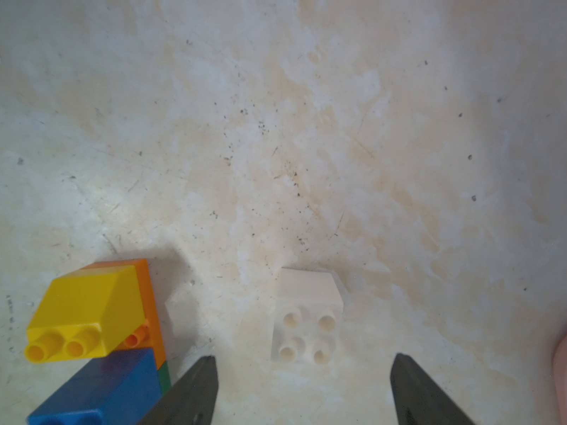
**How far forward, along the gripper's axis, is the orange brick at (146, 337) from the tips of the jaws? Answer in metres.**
roughly 0.034 m

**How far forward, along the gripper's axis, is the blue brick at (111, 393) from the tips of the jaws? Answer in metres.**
roughly 0.007 m

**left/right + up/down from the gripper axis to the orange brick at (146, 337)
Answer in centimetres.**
9.5 cm left; 3.2 cm down

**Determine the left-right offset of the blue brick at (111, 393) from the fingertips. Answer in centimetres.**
9.7 cm left

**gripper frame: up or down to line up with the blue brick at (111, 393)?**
down

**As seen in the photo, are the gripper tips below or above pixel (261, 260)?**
below

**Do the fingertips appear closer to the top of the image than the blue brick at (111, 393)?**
yes

